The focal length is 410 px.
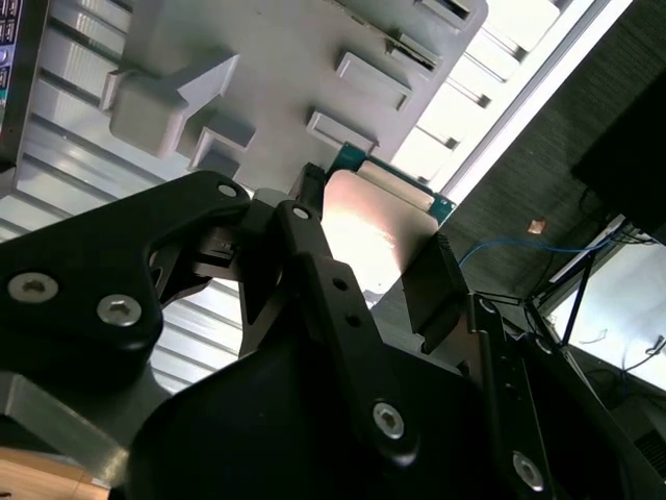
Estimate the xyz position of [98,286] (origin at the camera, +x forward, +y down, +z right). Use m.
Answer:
(0.067, 0.006, -0.038)

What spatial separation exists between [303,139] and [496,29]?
0.532 feet

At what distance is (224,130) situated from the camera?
0.302 metres

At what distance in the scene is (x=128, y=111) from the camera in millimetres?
185

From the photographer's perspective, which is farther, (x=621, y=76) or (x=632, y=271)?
(x=632, y=271)

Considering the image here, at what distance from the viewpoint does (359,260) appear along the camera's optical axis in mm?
153

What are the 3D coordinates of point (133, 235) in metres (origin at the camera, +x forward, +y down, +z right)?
(0.080, -0.002, -0.039)

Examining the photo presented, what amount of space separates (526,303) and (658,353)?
0.558m

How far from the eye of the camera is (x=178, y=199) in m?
0.097

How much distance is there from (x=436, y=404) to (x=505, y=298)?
4.631 ft

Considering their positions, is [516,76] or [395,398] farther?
[516,76]

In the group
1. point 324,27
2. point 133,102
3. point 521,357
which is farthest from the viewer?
point 324,27

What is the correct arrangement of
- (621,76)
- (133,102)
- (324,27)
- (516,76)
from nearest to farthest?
1. (133,102)
2. (324,27)
3. (516,76)
4. (621,76)

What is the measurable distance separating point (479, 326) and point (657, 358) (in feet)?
5.822

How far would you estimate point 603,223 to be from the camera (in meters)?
1.159

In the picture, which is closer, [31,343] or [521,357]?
[31,343]

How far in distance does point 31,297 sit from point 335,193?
0.313 ft

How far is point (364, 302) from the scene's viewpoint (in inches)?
3.44

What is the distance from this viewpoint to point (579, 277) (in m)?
1.214

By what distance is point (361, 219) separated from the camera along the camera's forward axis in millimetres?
144

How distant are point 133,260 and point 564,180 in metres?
1.399

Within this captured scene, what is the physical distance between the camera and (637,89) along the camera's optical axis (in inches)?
43.16

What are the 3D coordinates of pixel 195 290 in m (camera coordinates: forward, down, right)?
(0.107, 0.011, -0.036)
